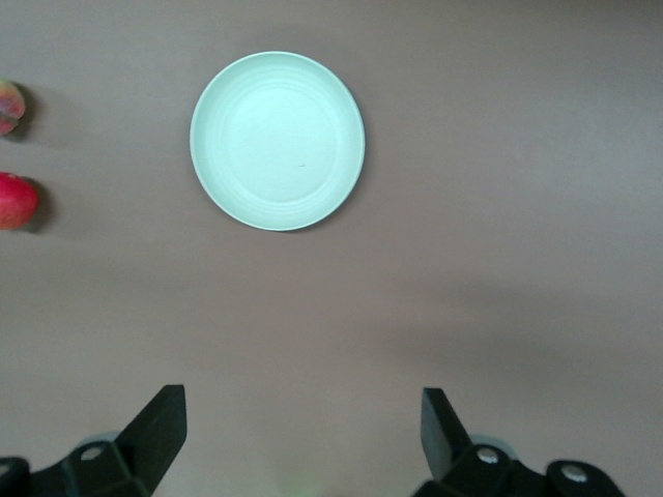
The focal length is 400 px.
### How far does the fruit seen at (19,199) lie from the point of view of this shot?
Approximately 53.3 centimeters

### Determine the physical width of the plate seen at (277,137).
Approximately 22.9 centimeters

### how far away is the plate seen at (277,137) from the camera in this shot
Approximately 54.1 centimeters

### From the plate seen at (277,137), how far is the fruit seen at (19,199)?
Approximately 35.6 centimeters

